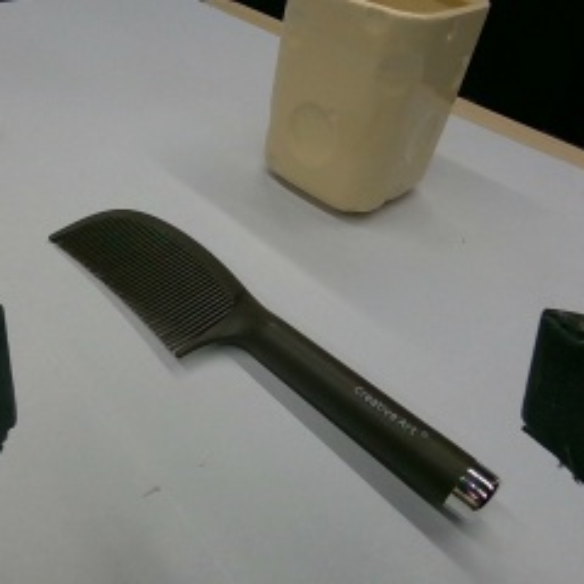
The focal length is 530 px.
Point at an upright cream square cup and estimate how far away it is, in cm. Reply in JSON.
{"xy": [373, 98], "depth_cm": 25.1}
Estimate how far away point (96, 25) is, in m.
0.518
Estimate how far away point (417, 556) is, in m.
0.166
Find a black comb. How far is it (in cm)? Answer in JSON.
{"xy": [259, 339], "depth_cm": 21.3}
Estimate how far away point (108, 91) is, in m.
0.407
